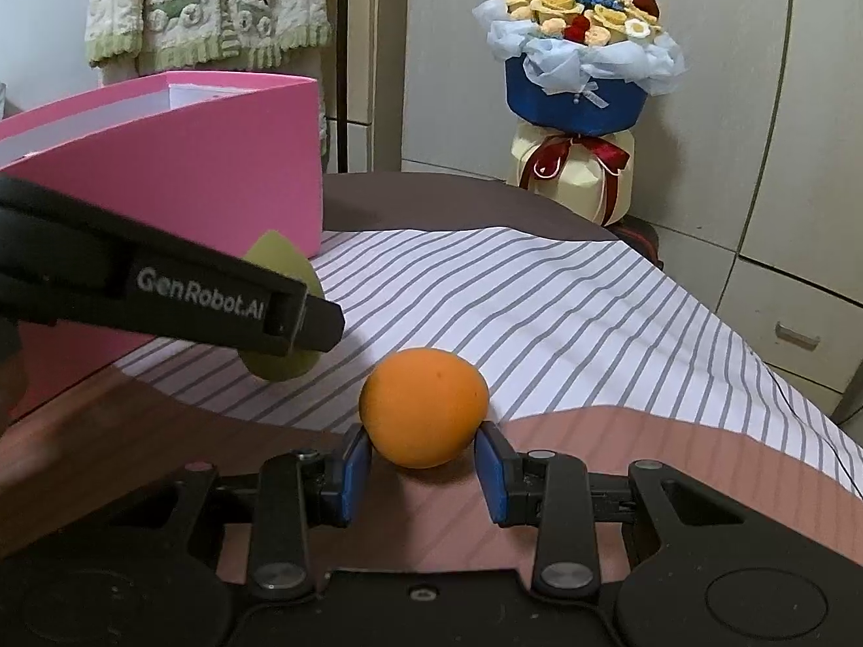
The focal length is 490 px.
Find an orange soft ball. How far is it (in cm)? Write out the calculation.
Location: (423, 408)
Edge pixels: (389, 462), (452, 353)
Size in pixels = √((452 − 389)² + (462 − 353)²) = 126 px
Actual size ≈ 3.7 cm
Depth = focal length × actual size / size in pixels = 490 × 3.7 / 126 = 14.4 cm
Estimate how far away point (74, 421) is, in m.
0.17
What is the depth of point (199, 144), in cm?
20.1
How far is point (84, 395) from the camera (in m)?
0.19
